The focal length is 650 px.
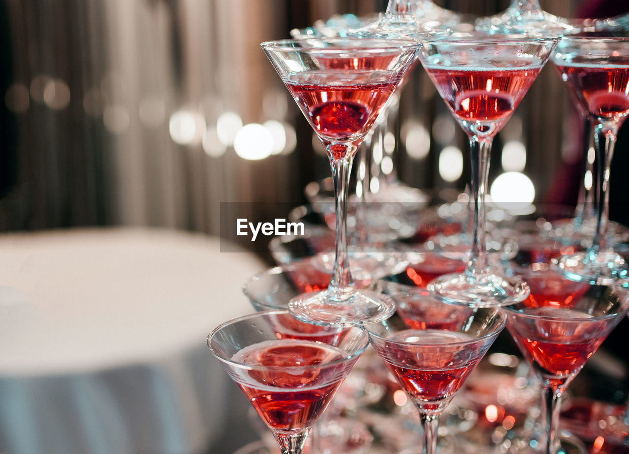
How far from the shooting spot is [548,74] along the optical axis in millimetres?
2432

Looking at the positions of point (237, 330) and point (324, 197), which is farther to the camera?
point (324, 197)

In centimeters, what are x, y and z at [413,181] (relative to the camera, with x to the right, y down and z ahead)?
(43, -20, 283)

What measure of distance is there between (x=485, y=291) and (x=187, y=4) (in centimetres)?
271

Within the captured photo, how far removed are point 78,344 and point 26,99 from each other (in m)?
2.05

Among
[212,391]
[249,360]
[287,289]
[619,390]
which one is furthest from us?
[212,391]

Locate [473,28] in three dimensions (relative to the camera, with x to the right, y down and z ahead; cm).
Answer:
(18, -22, 73)

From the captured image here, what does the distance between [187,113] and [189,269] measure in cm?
123

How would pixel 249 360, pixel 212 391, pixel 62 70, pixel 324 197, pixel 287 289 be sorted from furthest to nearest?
pixel 62 70
pixel 212 391
pixel 324 197
pixel 287 289
pixel 249 360

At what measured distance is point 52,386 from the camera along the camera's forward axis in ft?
4.43

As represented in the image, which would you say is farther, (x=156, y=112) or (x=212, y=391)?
(x=156, y=112)

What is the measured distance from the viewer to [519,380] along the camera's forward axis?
98 cm

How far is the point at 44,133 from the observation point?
3.10m

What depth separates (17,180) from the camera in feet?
10.1

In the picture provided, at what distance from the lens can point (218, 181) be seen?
319 cm

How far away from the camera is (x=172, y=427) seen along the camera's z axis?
147cm

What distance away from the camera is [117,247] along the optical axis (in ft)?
7.86

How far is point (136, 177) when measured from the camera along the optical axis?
3152 millimetres

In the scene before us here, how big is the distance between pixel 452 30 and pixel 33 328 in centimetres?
130

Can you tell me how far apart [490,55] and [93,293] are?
5.69 feet

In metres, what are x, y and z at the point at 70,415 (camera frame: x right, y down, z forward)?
(-0.52, 0.40, 1.38)

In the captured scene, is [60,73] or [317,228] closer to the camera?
[317,228]

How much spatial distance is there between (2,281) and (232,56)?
1.49 meters
